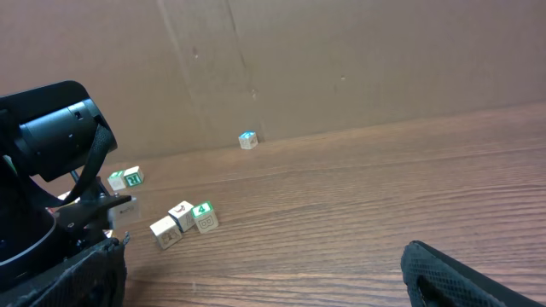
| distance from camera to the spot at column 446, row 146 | 18 inches |
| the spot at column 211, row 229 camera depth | 16 inches |
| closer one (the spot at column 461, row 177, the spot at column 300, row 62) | the spot at column 461, row 177 |
